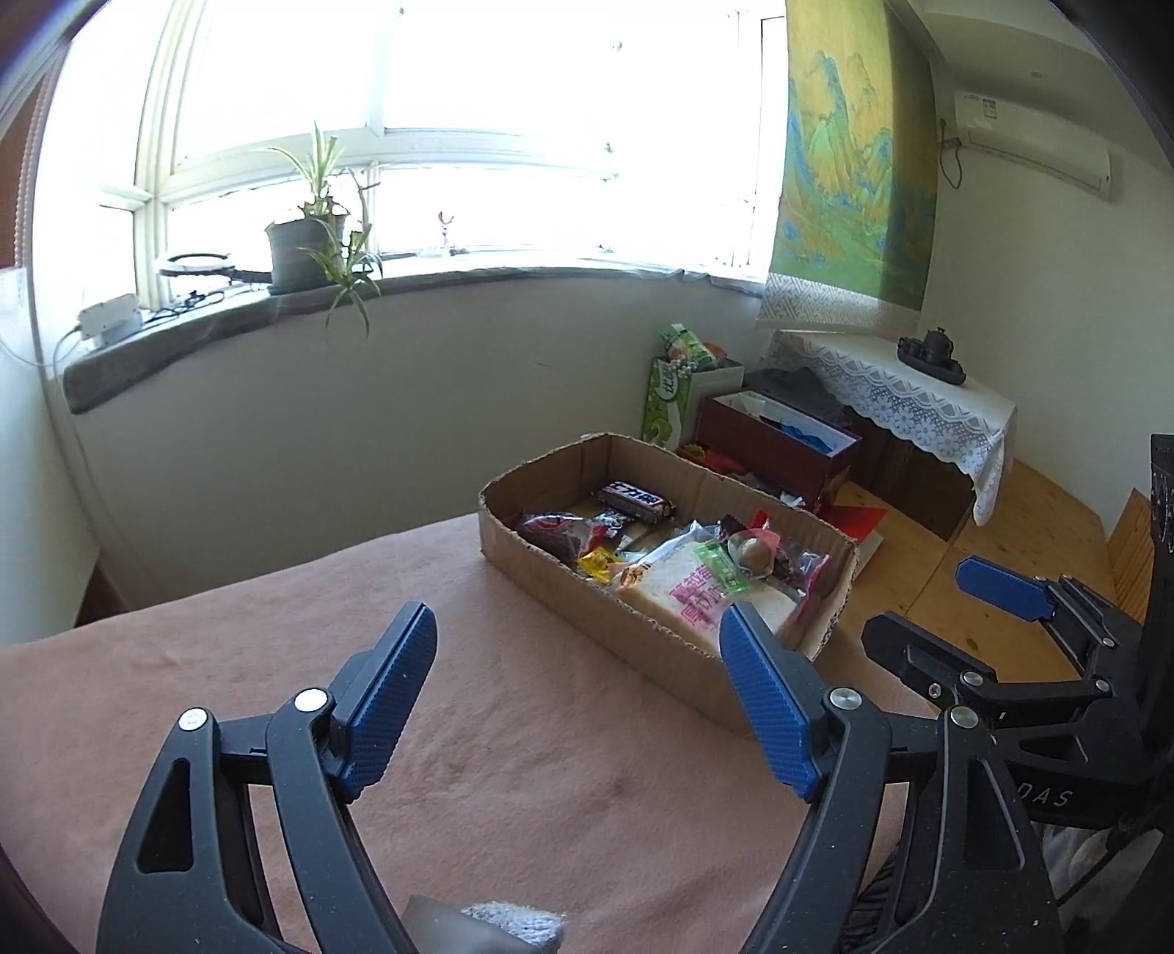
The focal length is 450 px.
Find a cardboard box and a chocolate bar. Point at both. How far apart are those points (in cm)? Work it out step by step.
Cardboard box: pixel (572, 472), depth ≈ 41.8 cm
Chocolate bar: pixel (650, 508), depth ≈ 39.0 cm
Difference across the image ≈ 7.5 cm
Depth difference = 41.8 - 39.0 = 2.8 cm
Total distance = sqrt(difference across the image^2 + depth difference^2) = sqrt(7.5^2 + 2.8^2) = 8.0 cm
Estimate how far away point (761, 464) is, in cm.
84.1
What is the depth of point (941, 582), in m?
0.711
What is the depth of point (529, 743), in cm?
22.9
